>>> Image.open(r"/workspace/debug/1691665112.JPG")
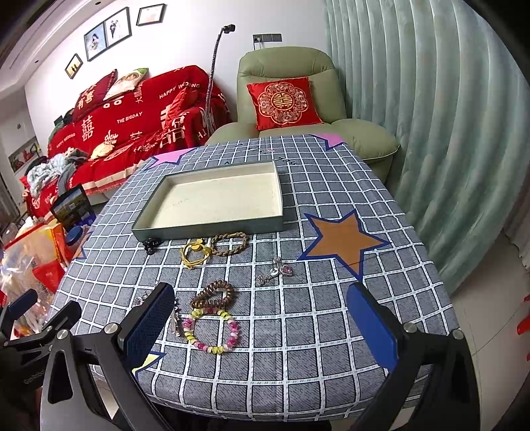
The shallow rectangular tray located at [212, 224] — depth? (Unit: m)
0.330 m
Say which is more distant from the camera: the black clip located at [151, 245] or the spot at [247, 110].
the spot at [247, 110]
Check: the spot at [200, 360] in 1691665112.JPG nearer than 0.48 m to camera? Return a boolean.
true
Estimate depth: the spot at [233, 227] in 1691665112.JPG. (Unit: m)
0.333 m
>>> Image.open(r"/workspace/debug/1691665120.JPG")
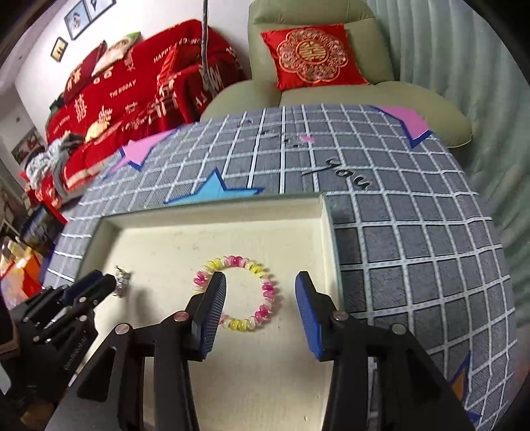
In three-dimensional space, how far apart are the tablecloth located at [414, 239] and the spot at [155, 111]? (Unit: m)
0.974 m
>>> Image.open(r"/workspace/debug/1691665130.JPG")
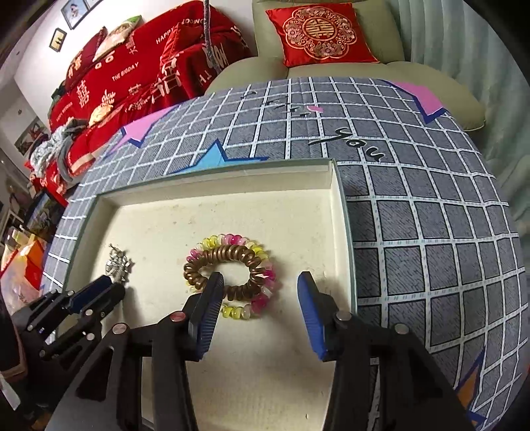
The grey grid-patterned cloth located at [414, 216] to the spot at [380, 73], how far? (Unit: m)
0.690 m
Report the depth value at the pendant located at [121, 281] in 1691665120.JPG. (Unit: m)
0.187 m
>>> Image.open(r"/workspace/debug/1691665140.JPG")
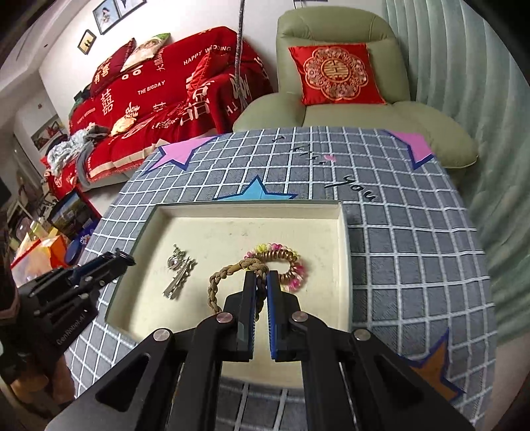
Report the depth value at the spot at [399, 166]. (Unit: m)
0.307 m
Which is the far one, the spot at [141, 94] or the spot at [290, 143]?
the spot at [141, 94]
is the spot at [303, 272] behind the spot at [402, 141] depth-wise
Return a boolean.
false
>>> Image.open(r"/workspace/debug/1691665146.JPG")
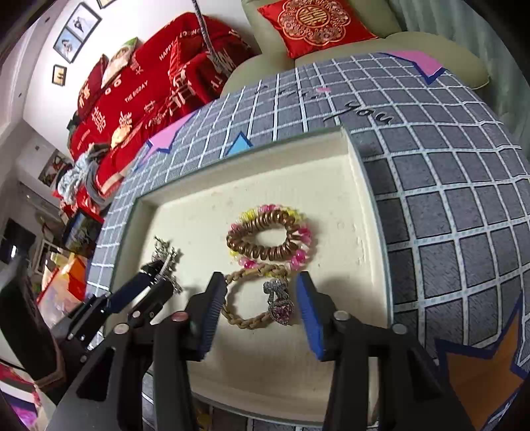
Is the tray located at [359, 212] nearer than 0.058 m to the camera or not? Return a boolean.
false
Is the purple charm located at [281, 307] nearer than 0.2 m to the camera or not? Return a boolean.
true
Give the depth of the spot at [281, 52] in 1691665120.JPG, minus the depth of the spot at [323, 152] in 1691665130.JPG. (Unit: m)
0.456 m
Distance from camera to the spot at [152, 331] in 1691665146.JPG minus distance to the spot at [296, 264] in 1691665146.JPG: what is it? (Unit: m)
-0.071 m
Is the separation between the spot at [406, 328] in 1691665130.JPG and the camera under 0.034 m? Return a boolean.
false
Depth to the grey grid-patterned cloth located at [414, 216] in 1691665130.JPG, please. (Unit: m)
0.138 m
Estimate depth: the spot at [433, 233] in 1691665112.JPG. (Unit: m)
0.640 m
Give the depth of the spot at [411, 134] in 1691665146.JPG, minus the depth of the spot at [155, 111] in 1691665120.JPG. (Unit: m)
-0.562 m
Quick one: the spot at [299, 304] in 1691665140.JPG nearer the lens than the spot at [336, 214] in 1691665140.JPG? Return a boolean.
true
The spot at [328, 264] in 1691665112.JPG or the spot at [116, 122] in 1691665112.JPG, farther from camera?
the spot at [116, 122] in 1691665112.JPG
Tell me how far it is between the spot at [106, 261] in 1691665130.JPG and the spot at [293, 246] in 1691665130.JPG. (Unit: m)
0.213 m
